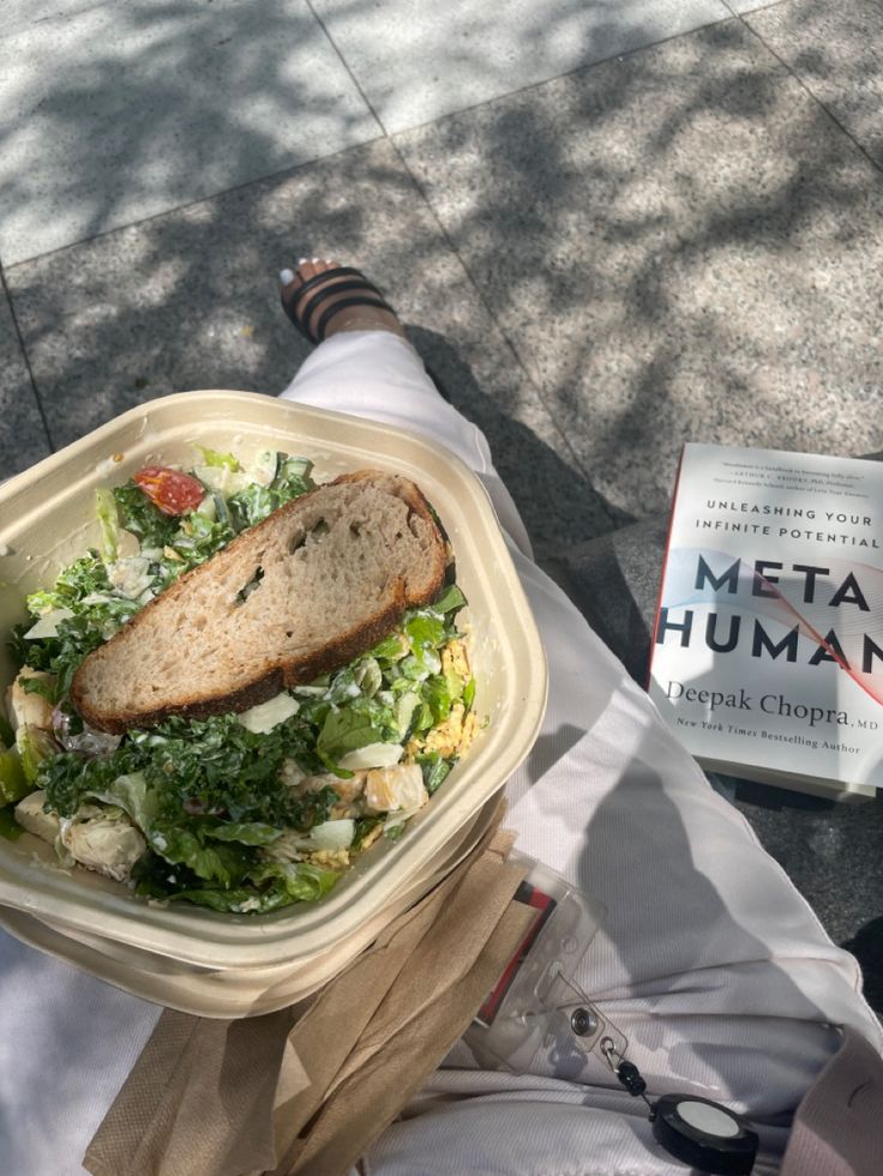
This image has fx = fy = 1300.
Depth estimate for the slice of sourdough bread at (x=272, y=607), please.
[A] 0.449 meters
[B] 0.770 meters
[A] 0.449 meters
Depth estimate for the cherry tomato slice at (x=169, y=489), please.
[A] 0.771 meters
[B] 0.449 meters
[B] 0.449 meters
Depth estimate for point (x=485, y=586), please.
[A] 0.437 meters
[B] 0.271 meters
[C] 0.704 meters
[A] 0.437 meters
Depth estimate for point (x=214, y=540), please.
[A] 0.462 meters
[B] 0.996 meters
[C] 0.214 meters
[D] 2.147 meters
[A] 0.462 meters
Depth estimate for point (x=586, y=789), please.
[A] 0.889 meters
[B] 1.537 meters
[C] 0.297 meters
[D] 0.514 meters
[D] 0.514 meters
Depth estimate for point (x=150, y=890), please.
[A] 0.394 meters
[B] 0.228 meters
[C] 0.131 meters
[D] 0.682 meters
[A] 0.394 meters
